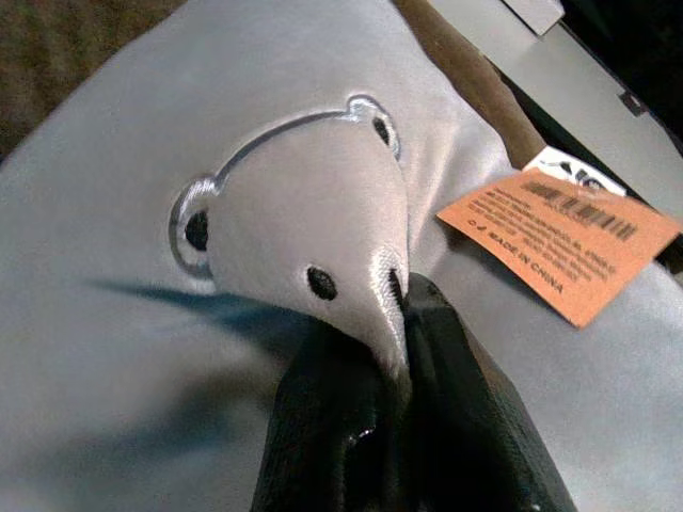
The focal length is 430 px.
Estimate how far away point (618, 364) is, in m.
0.101
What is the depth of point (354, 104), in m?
0.092
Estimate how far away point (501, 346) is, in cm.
10.7
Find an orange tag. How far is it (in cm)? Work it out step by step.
Location: (555, 244)
Endpoints: (504, 178), (632, 279)
Apparent size = sqrt((632 - 504)^2 + (279 - 178)^2) = 163 px
True size: about 4.6 cm
Depth = focal length * true size / apparent size = 430 * 4.6 / 163 = 12.1 cm
